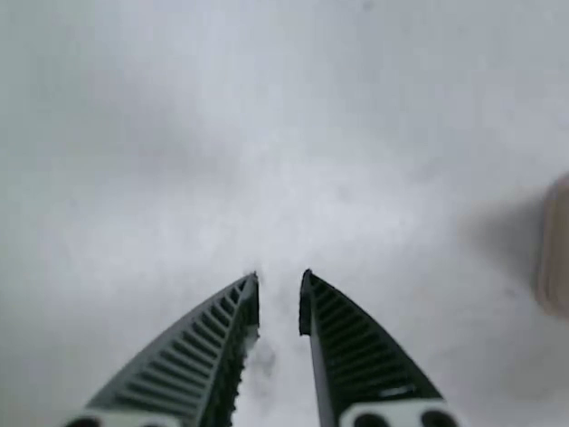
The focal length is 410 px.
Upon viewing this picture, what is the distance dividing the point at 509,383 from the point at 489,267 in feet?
0.19

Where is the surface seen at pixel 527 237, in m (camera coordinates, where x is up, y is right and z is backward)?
(-0.011, 0.114, -0.193)

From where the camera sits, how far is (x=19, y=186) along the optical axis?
0.658 feet

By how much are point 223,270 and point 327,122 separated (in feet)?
0.29

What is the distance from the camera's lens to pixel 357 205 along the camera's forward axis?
19.4 centimetres

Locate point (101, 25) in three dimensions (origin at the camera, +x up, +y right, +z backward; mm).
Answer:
(86, -84, -188)

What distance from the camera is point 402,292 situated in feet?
0.65

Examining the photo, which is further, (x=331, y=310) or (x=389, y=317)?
(x=389, y=317)

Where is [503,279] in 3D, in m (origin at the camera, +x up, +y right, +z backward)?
(-0.032, 0.104, -0.195)

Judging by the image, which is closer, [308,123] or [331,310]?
[331,310]

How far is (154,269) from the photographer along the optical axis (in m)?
0.20

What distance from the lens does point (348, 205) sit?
0.638 feet

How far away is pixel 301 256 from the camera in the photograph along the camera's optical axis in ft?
0.65

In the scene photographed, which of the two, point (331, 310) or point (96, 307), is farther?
point (96, 307)

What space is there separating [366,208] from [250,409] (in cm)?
11.9

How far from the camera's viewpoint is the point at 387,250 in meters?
0.20

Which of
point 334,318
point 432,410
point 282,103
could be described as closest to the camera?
point 432,410

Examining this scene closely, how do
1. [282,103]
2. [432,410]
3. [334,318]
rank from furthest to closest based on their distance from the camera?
[282,103] → [334,318] → [432,410]

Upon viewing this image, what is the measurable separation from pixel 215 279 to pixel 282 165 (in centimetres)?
6.5

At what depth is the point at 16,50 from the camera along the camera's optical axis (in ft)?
0.63

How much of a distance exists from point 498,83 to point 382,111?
53 mm

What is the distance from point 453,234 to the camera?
7.63 inches

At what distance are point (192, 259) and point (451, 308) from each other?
12.8 cm
